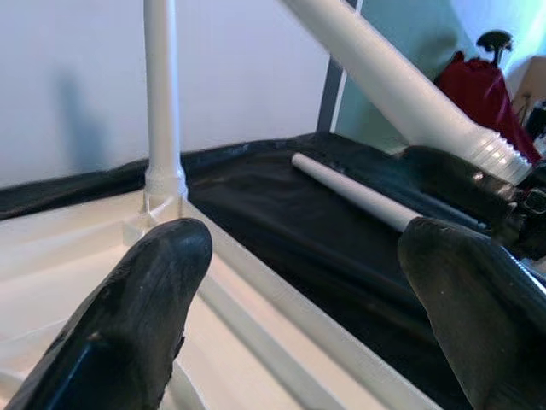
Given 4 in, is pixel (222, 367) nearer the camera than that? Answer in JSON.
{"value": false}
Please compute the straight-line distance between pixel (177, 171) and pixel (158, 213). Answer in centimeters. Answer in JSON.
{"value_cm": 5.3}
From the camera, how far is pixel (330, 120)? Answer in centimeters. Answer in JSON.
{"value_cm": 92.7}
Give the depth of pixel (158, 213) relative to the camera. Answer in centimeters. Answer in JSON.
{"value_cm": 39.2}
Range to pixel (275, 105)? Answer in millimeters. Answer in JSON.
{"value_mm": 808}
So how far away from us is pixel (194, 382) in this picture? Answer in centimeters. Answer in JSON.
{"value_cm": 24.7}
